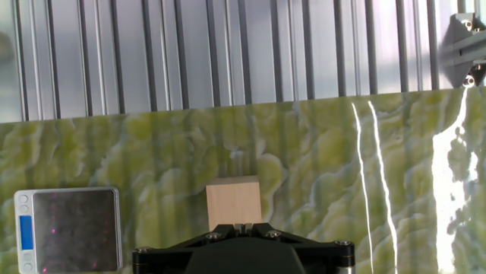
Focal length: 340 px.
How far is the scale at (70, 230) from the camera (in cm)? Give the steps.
Real size ≈ 12.7 cm
Edges: (16, 232), (120, 228)
Size in the image = √((120 - 16)² + (232 - 228)²) = 104 px
Depth = focal length · real size / size in the image = 340 · 12.7 / 104 = 41.5 cm
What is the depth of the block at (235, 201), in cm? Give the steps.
Real size ≈ 5.8 cm
Edges: (207, 204), (260, 200)
Size in the image = √((260 - 207)² + (204 - 200)²) = 53 px
Depth = focal length · real size / size in the image = 340 · 5.8 / 53 = 37.2 cm
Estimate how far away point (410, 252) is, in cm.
44.4
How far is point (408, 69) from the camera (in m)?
0.439
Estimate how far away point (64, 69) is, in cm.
42.9
